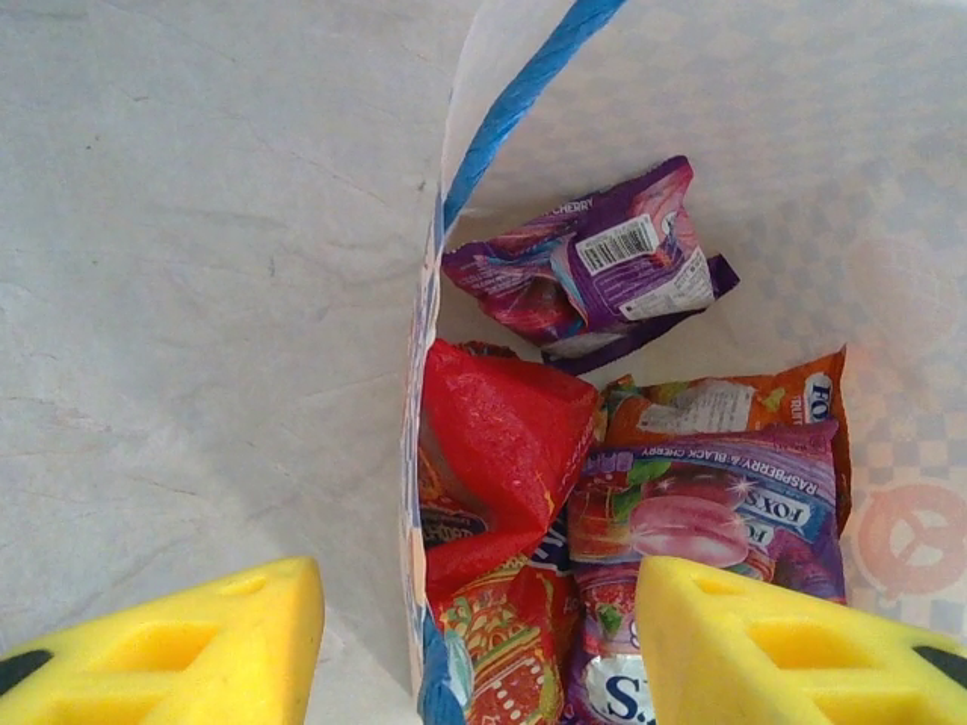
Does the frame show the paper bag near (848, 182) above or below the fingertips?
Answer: above
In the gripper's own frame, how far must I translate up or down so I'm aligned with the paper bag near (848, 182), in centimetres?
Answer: up 3.3 cm
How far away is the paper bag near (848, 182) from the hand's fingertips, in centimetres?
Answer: 24.6 cm
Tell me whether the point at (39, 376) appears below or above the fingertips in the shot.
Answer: above
